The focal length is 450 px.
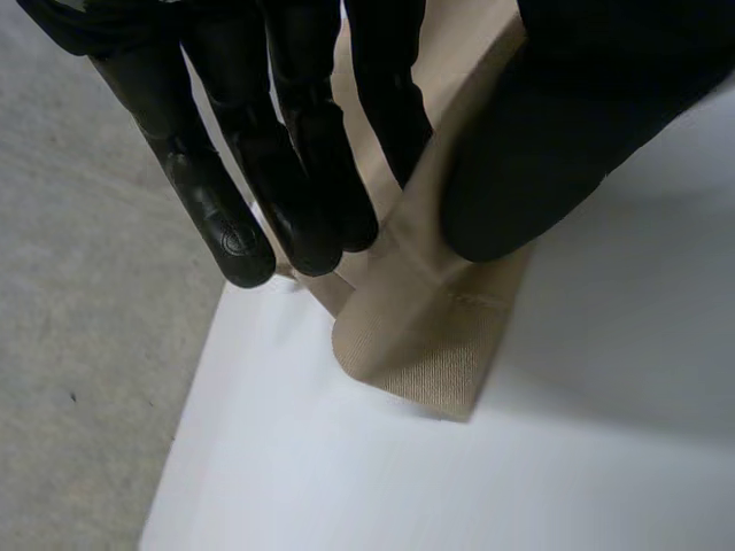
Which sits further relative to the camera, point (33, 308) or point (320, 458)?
point (33, 308)

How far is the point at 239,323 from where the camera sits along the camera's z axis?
1.273 feet

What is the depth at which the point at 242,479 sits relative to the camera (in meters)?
0.26

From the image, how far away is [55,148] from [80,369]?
21.8 centimetres

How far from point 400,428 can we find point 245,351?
215 mm

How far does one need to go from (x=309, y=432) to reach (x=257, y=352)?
117 mm

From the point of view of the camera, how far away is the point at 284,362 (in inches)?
10.50

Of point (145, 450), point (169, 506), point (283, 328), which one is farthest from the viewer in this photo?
point (145, 450)

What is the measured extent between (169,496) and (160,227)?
267 mm

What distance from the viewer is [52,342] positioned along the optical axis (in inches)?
16.49

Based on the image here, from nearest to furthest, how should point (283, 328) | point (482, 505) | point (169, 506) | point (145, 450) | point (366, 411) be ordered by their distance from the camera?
point (482, 505), point (366, 411), point (283, 328), point (169, 506), point (145, 450)

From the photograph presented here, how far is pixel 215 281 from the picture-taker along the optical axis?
0.51 metres

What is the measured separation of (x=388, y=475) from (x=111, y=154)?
1.514 feet

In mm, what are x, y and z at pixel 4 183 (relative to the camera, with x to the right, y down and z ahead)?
(-339, -90, 415)

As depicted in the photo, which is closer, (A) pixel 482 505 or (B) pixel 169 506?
(A) pixel 482 505

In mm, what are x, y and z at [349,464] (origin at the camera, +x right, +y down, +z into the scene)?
(-7, 72, 175)

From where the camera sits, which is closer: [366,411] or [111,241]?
[366,411]

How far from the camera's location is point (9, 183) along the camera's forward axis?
417 millimetres

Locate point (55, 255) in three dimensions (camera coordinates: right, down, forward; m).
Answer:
(-0.300, -0.023, 0.429)

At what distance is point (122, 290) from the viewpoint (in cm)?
45.6

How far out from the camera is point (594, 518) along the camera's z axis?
0.307 ft

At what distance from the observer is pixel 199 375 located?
462 millimetres
